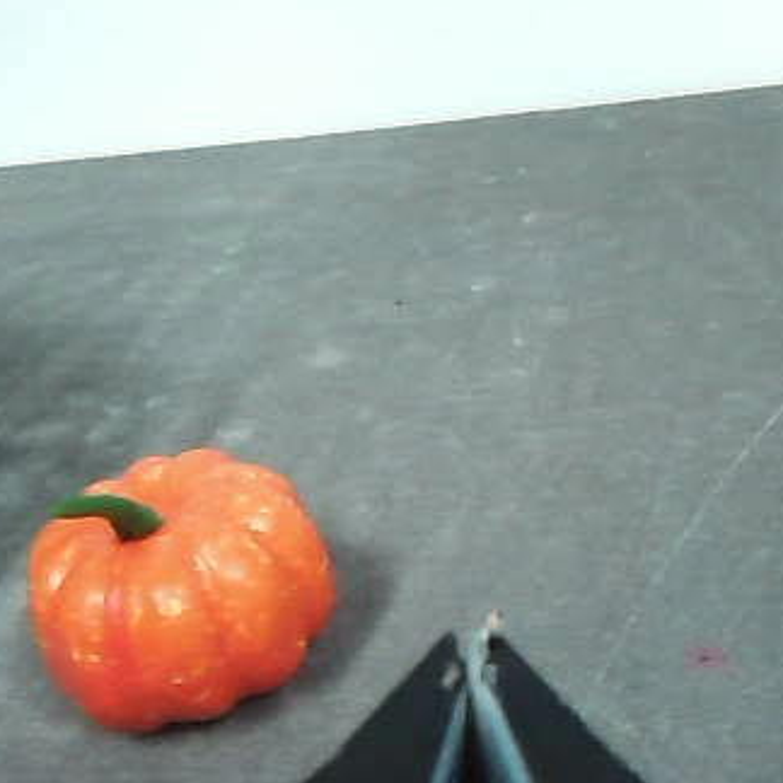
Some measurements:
**Question:** If this photo were mirrored horizontally, on which side of the pumpkin would the gripper appear, right or left?
**Answer:** Left.

**Question:** Someone facing the camera is told to glance toward the pumpkin. With 12 o'clock straight ahead, should they glance nearer 3 o'clock or 9 o'clock?
**Answer:** 3 o'clock.

